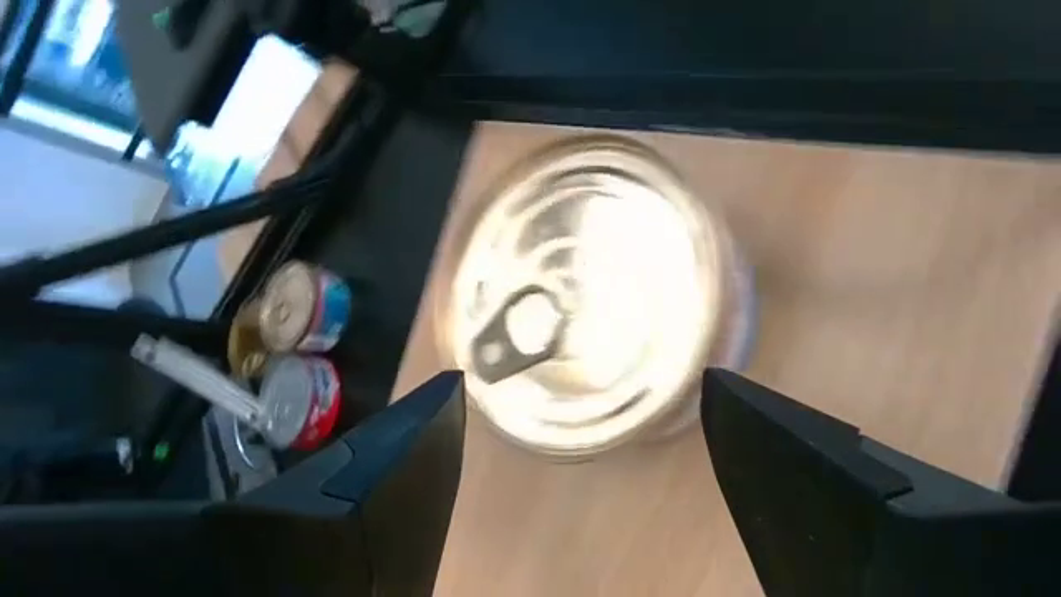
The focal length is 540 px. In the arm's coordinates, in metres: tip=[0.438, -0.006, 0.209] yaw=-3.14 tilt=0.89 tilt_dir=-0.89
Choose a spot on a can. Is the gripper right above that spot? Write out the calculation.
Can: pixel (581, 289)
Spot straight below the gripper: (642, 401)
Offset right in the picture ≈ -0.014 m
Offset up in the picture ≈ 0.030 m
Picture right, in the arm's axes = (cos(yaw), sin(yaw)) = (cos(-3.14), sin(-3.14)) = (-1.000, -0.002)
Picture up, in the arm's axes = (-sin(yaw), cos(yaw)) = (0.002, -1.000)
Move = offset right × picture right + offset up × picture up = -0.014 × (-1.000, -0.002) + 0.030 × (0.002, -1.000) = (0.014, -0.030) m
Goal = tip + move = (0.438, -0.006) + (0.014, -0.030) = (0.452, -0.036) m
Length of the move = √(0.014² + (-0.030)²) = 0.033 m
Lined up (within 0.02 m)? 0.033 ≥ 0.02, so no
